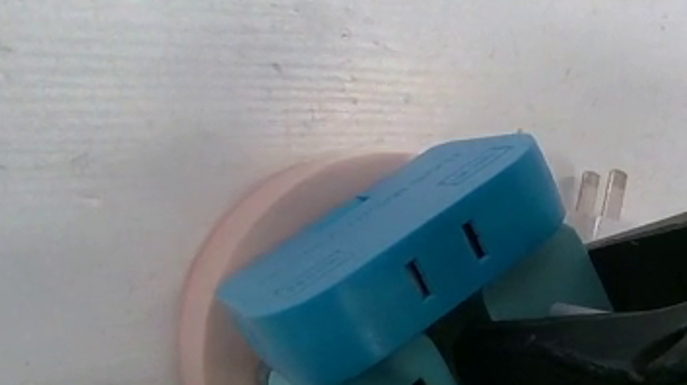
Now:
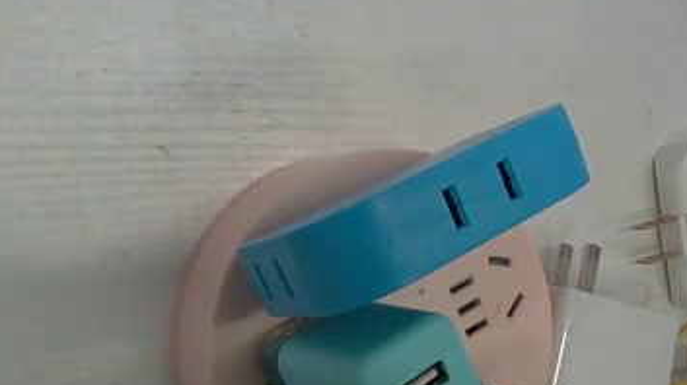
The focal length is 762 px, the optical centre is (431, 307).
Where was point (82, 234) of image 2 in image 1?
[204, 143]
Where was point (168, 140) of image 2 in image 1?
[282, 60]
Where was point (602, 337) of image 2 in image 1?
out of view
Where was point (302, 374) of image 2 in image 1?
moved
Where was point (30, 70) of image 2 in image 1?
out of view
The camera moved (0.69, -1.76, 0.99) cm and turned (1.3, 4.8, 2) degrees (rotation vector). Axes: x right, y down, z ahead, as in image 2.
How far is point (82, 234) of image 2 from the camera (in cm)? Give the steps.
Match in image 1: (204, 143)
Lens distortion: small
With the camera's turn undone = (204, 143) rotated by (-1.3, -4.8, -2) degrees = (128, 166)
Parallax in y = 166 - 234 = -68 px
Pixels from centre = 166 - 307 = -141 px
Depth = (focal length * move down - pixels from centre * move ahead) / parallax = (762 * (-1.76) - (-141) * 0.99) / (-68) = (-1341.12 - (-139.59)) / (-68) = -1201.53 / (-68) = 17.7 cm
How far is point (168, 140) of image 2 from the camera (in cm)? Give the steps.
Match in image 1: (282, 60)
Lens distortion: small
With the camera's turn undone = (282, 60) rotated by (-1.3, -4.8, -2) degrees = (207, 81)
Parallax in y = 81 - 140 = -59 px
Pixels from centre = 81 - 307 = -226 px
Depth = (focal length * move down - pixels from centre * move ahead) / parallax = (762 * (-1.76) - (-226) * 0.99) / (-59) = (-1341.12 - (-223.74)) / (-59) = -1117.38 / (-59) = 18.9 cm
